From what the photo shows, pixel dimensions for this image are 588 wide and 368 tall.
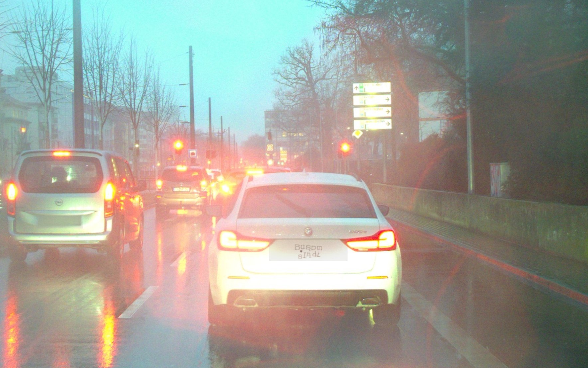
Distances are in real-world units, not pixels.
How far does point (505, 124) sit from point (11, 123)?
12729 mm

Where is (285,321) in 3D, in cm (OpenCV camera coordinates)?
(-7, 118, 989)

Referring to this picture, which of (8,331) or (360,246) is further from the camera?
(8,331)

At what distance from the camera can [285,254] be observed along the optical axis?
9901 millimetres

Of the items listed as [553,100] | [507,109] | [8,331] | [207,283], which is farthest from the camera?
[507,109]

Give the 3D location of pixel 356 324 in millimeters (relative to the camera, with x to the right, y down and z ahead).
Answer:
(541, 1221, 9917)

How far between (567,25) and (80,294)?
12007mm

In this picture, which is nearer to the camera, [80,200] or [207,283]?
[207,283]

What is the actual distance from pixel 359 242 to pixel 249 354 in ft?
4.49

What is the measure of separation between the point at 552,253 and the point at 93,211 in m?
7.34

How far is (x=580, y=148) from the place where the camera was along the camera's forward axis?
66.1ft

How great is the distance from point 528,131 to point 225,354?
53.8 ft

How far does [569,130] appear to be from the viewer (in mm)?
22944

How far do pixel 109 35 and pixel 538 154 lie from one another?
21069 millimetres

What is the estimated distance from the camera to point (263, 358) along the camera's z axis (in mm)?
9912

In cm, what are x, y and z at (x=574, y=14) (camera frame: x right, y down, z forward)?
(629, -377, 2556)

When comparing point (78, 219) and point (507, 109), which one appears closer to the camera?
point (78, 219)

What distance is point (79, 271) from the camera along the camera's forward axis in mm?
17341

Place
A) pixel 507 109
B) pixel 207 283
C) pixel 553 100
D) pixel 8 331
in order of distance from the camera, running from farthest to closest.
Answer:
pixel 507 109
pixel 553 100
pixel 8 331
pixel 207 283

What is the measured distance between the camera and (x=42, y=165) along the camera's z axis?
17.5 m

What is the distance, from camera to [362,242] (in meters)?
10.00

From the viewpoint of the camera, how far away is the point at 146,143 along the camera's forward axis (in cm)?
1748

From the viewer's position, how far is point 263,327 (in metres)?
9.90
